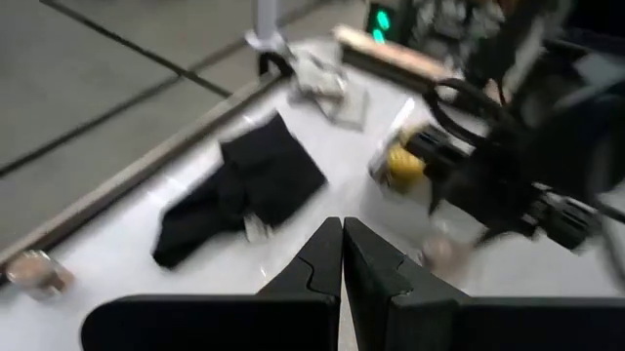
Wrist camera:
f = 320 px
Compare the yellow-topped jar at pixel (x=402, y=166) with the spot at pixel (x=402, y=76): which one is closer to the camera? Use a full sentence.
Of the yellow-topped jar at pixel (x=402, y=166) and the spot at pixel (x=402, y=76), nearest the camera position is the yellow-topped jar at pixel (x=402, y=166).
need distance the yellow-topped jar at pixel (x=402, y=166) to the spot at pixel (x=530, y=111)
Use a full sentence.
The real-world distance between the yellow-topped jar at pixel (x=402, y=166) and the spot at pixel (x=530, y=111) is approximately 20.3 cm.
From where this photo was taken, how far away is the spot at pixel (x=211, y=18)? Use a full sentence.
The camera sees the spot at pixel (x=211, y=18) at a depth of 287.1 cm.
